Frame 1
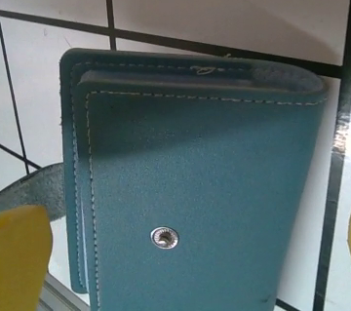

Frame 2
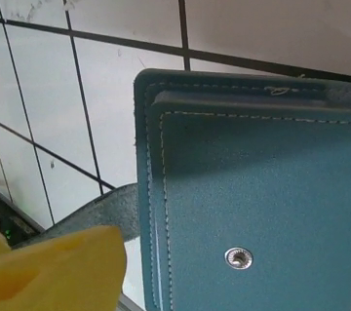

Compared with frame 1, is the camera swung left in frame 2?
Yes.

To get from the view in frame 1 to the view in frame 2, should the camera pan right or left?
Left.

